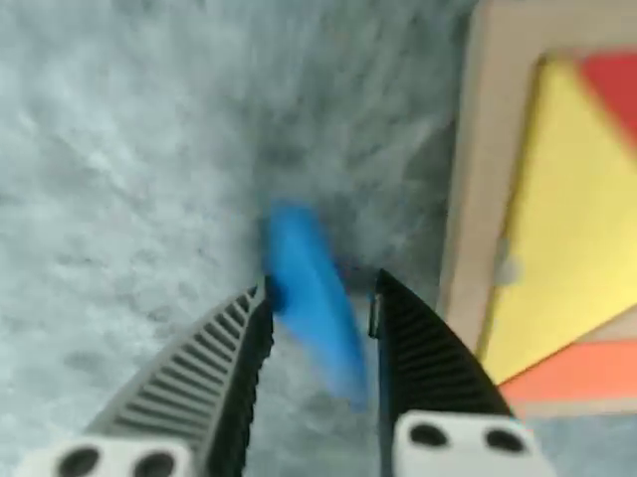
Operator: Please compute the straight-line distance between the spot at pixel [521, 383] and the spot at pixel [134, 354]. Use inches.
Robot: 4.4 inches
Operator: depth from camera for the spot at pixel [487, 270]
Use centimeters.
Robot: 10.5 centimeters
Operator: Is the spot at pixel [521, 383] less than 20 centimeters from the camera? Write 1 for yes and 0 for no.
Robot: 1
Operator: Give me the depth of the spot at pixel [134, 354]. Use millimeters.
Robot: 134 millimeters
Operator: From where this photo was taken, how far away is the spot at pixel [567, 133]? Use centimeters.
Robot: 8.6 centimeters
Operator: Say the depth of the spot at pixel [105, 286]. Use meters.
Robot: 0.119 meters
